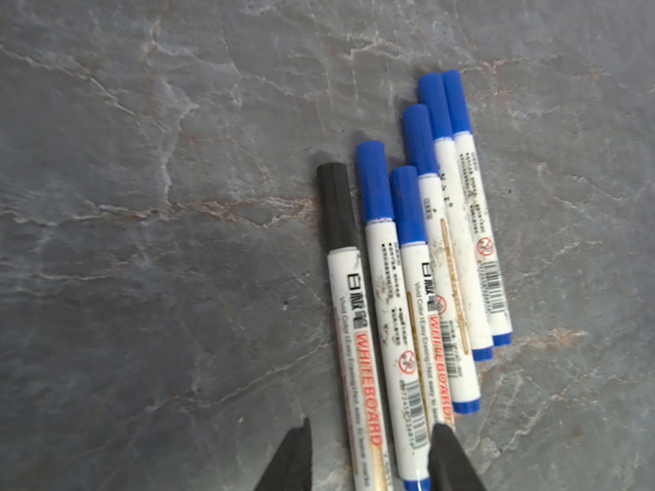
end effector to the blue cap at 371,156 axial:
0.10 meters
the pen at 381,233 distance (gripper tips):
0.08 meters
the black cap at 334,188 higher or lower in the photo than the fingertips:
higher
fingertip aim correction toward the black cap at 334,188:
left by 0.01 meters, then up by 0.04 meters
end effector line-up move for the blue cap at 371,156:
right by 0.01 meters, then up by 0.05 meters
